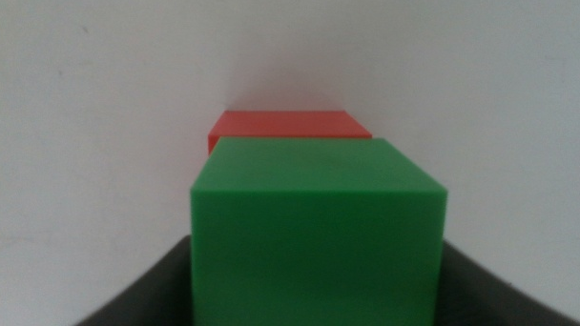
If I want the jaws centered on the green cube at <319, 211> vertically in the wrist view, how far up or down do I go?
A: 28 millimetres up
B: 28 millimetres down
Answer:
A
